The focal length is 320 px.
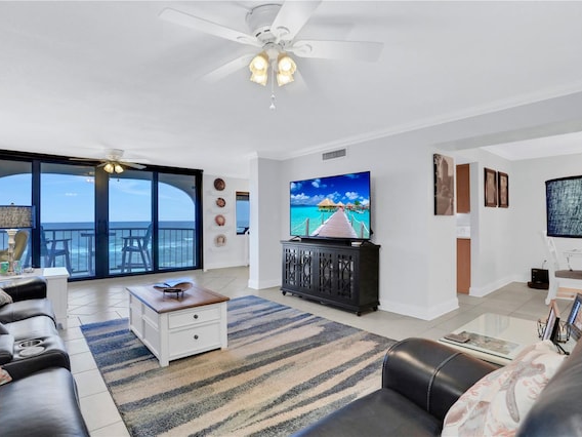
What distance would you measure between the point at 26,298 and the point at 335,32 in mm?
3371

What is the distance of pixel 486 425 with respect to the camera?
0.81m

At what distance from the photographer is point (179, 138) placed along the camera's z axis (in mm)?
4400

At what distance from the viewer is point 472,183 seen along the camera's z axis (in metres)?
4.83

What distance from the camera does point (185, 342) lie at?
260 centimetres

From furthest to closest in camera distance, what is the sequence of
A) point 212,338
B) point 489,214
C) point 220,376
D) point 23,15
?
point 489,214
point 212,338
point 220,376
point 23,15

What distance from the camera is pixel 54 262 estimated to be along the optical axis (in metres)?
5.82

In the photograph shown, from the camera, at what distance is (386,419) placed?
1.15m

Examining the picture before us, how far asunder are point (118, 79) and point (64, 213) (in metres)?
4.38

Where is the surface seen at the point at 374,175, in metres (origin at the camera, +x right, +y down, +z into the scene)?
(1.10, -0.56, 4.22)

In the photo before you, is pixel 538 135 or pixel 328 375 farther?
pixel 538 135

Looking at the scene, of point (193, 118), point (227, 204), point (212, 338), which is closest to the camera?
point (212, 338)

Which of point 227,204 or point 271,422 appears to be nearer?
point 271,422

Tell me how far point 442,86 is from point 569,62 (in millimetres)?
816

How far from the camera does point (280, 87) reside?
108 inches

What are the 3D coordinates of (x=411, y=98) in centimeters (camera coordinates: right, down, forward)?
(112, -111, 297)

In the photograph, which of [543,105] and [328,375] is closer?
[328,375]

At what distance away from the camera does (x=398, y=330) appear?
10.9 feet

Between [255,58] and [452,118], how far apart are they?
2.49 meters

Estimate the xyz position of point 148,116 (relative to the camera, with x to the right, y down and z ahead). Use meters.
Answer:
(-1.55, -1.11, 3.42)

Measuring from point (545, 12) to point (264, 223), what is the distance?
427cm

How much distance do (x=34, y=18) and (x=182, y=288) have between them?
7.29ft

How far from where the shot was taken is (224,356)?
2.66 metres
